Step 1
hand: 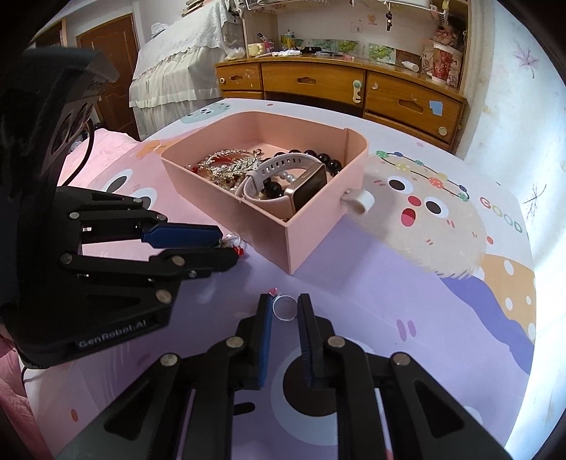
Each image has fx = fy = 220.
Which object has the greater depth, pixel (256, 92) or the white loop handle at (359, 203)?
Pixel (256, 92)
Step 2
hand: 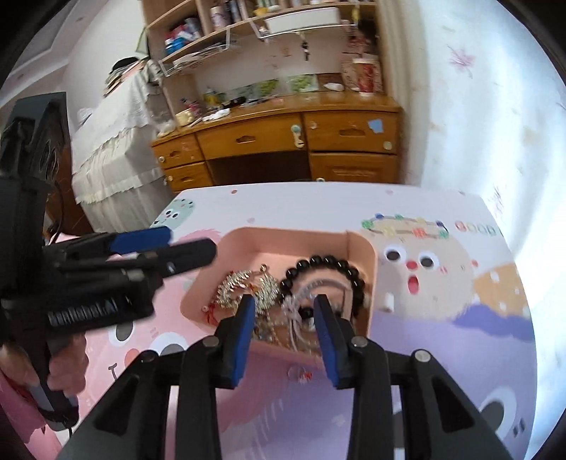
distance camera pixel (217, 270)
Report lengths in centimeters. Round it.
Approximately 25 cm
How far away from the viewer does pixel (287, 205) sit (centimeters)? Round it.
Approximately 36 cm
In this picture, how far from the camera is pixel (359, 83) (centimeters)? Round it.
Approximately 67 cm
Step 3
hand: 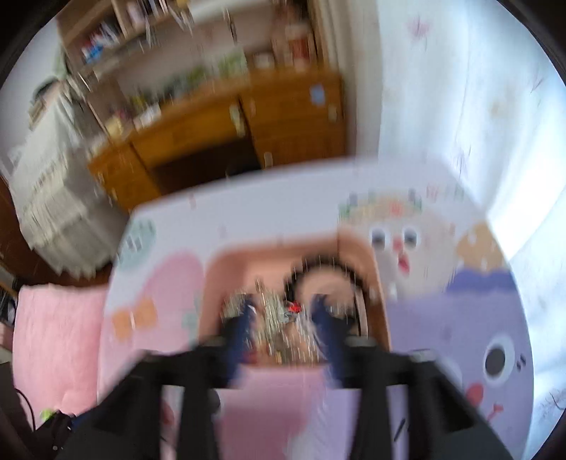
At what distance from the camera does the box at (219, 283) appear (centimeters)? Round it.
Approximately 25 cm
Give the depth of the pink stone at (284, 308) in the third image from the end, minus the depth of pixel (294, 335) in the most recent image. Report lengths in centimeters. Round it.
-8 cm
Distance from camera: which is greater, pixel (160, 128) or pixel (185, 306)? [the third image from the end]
Pixel (160, 128)
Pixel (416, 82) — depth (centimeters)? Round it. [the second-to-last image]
Approximately 35 cm
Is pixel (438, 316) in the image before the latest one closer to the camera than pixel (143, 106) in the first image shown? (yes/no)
Yes
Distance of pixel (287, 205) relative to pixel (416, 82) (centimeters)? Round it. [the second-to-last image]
Approximately 47 cm
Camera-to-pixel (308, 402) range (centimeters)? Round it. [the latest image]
Approximately 17 cm
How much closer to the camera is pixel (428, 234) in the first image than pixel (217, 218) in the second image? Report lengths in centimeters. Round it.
21 cm
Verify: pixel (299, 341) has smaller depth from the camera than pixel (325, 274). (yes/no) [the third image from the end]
Yes
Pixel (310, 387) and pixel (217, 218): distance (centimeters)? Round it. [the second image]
Approximately 31 cm
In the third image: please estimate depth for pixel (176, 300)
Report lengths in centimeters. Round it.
Approximately 27 cm
